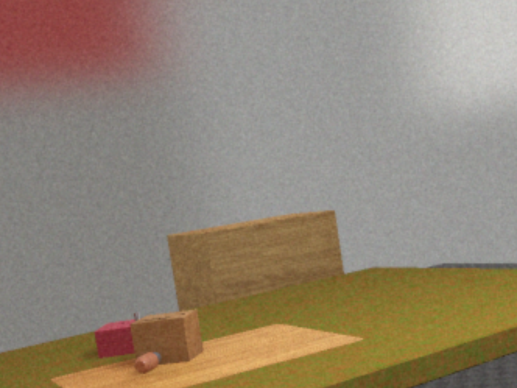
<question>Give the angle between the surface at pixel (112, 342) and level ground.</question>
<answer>90°</answer>
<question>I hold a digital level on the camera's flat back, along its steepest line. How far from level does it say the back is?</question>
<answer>90°</answer>
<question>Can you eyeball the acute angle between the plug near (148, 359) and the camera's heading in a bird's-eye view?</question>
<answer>20°</answer>
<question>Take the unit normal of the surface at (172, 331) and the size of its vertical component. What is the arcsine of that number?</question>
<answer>0°</answer>
